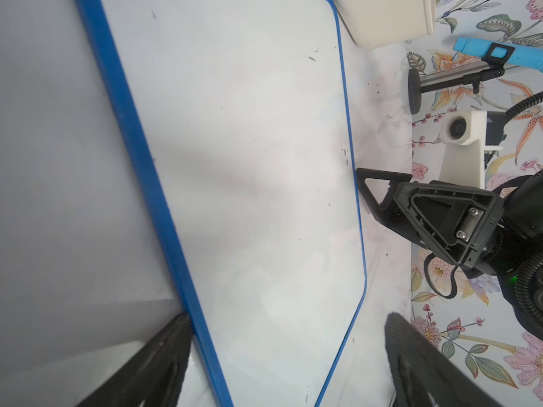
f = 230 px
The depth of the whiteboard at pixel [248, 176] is 4.9 inches.
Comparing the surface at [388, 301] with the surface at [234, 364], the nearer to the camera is the surface at [234, 364].
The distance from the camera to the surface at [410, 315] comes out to 23.7 inches.
